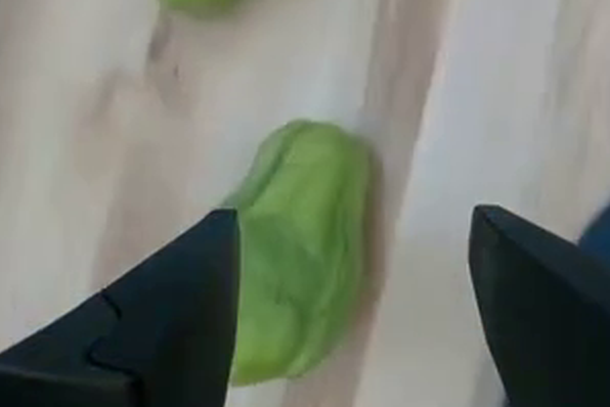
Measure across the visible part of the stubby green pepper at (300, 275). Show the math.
Physical span ≈ 9.3 cm
Endpoints: (300, 121), (300, 375)
Span in pixels = 375 - 121 = 254 px
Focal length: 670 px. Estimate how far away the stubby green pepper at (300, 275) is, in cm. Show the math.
Depth = focal length · physical span / span in pixels = 670 · 9.3 / 254 = 24.5 cm
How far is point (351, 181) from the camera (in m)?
0.25
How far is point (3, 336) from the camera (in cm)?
31.5
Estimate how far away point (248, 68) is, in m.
0.30
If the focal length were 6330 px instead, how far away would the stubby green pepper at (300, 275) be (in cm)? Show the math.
Depth = focal length · physical span / span in pixels = 6330 · 9.3 / 254 = 231.8 cm
